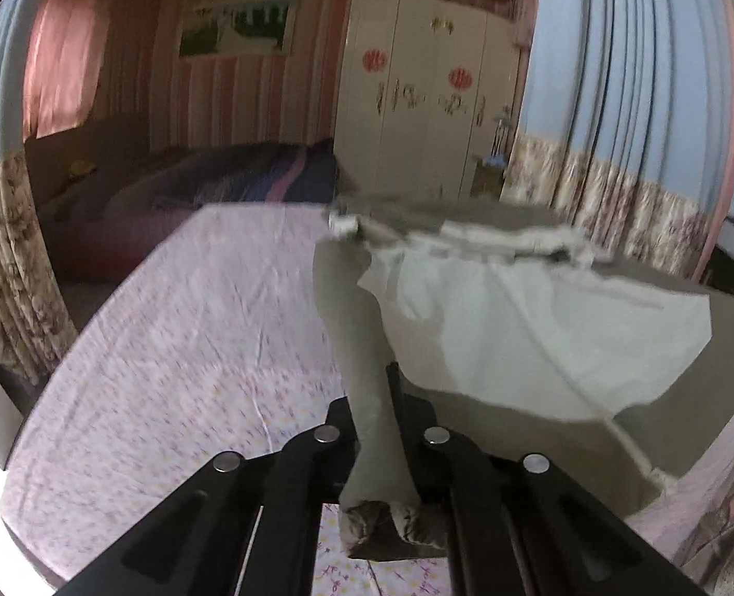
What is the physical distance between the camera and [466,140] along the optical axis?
258.6 centimetres

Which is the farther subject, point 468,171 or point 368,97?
point 468,171

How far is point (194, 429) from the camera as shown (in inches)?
8.12

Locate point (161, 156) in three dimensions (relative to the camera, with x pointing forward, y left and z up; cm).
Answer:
(233.5, 193.6, 130.7)

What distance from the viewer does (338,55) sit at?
2.516 m

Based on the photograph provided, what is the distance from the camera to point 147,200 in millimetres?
1338

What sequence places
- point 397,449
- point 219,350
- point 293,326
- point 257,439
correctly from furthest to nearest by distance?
point 293,326
point 219,350
point 257,439
point 397,449

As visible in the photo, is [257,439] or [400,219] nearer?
[257,439]

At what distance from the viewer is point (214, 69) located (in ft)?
7.893

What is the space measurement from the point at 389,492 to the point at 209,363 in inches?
10.03

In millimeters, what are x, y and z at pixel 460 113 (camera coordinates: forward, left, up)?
(2448, -824, 1662)

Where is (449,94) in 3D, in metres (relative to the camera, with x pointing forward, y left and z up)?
(2.346, -0.710, 1.801)

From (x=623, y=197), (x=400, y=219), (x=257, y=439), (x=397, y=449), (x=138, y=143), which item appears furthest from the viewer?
(x=138, y=143)

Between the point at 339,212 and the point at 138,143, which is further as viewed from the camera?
the point at 138,143

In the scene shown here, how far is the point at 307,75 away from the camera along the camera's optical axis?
261.9 centimetres

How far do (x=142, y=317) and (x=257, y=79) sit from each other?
129.96 inches

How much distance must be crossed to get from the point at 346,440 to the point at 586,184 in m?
0.979

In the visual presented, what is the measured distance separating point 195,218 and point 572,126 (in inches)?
36.81

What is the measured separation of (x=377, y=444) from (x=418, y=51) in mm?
2995

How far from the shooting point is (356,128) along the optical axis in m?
2.489

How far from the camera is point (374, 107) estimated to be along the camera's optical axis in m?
2.390

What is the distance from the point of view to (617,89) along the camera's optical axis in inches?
20.94

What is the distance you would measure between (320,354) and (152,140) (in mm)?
3857
